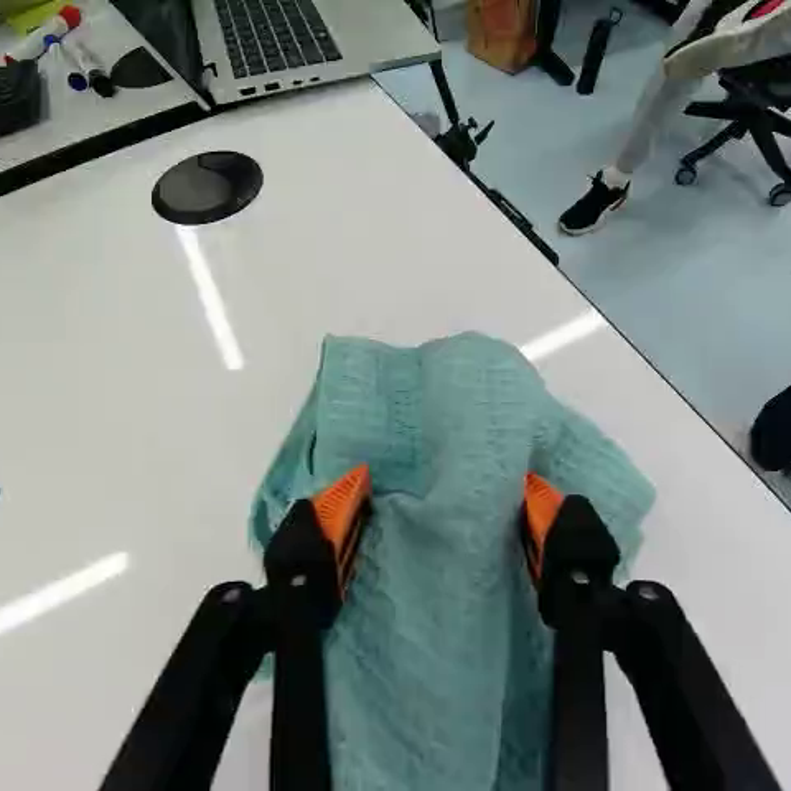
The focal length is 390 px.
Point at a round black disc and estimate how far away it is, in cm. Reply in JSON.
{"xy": [206, 187], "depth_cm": 32.1}
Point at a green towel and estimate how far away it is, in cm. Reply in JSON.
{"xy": [449, 412], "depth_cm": 18.8}
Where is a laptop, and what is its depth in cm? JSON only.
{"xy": [277, 38], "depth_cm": 39.0}
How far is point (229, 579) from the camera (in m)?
0.198
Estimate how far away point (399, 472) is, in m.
0.198
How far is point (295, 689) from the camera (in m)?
0.093
